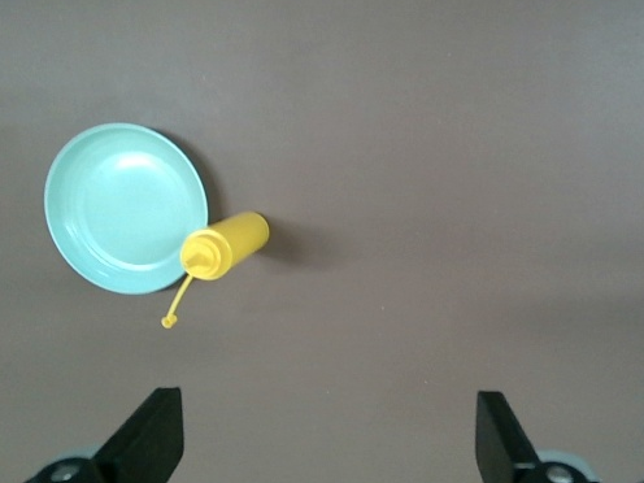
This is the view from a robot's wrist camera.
pixel of the yellow squeeze bottle: (223, 246)
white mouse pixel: No white mouse in this image.
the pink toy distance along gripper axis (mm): Not in the image.
